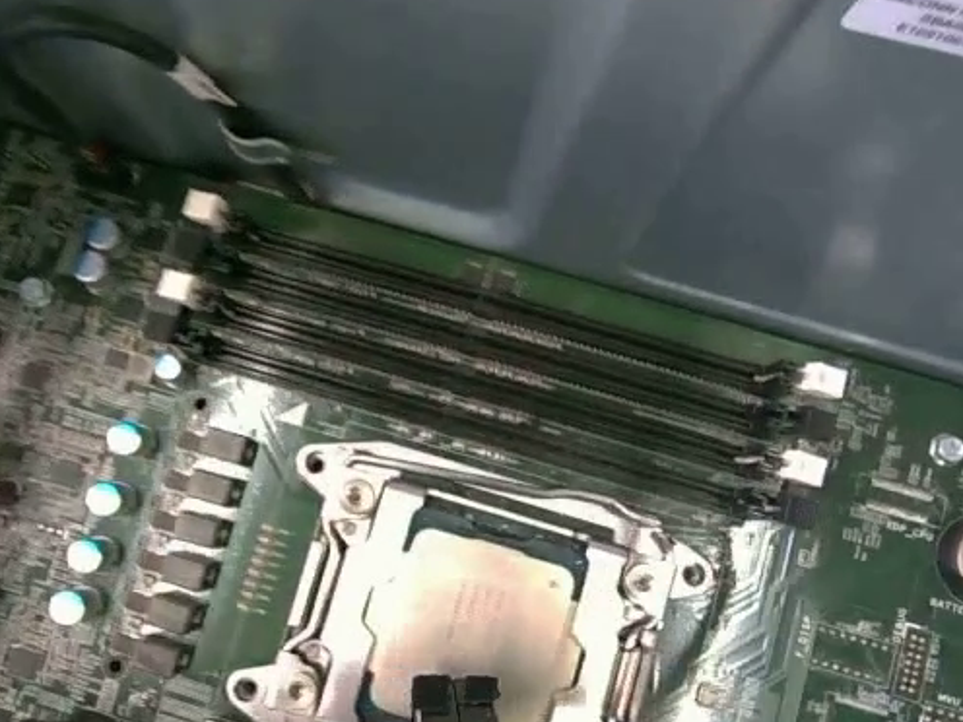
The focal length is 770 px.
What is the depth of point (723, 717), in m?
0.179
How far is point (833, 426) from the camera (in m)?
0.170
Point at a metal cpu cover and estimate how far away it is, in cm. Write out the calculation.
Pixel: (453, 569)
Endpoints: (300, 584), (656, 674)
Size in pixels = sqrt((656 - 300)^2 + (674 - 584)^2) = 367 px
Real size ≈ 8.5 cm
Distance from the camera = focal length * real size / size in pixels = 770 * 8.5 / 367 = 17.8 cm
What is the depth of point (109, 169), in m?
0.191
